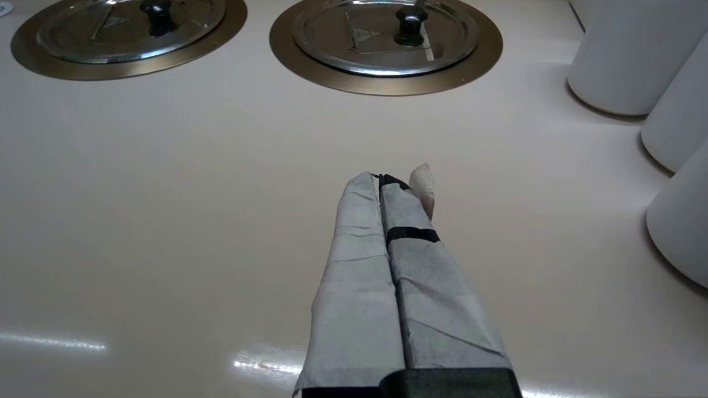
What depth would a depth sensor at the camera report for point 536,288? In cm, please.

Approximately 26.2 cm.

Distance from camera: which is greater, point 659,319 or point 21,166?

I'd go with point 21,166.

closest to cam between point 589,223 and point 149,326?

Point 149,326 is the nearer one.

From the camera, how far is point 472,88? In cm, please.

I'd say 41.8 cm.

Point 589,223 to point 659,319, how far? In cm, please.

About 8.0 cm.

Check whether the distance from the camera to point 238,290 is below 20 cm. True or false?

false

Straight-line distance, point 536,288 to point 238,290? In cm, please.

Just about 20.4 cm.

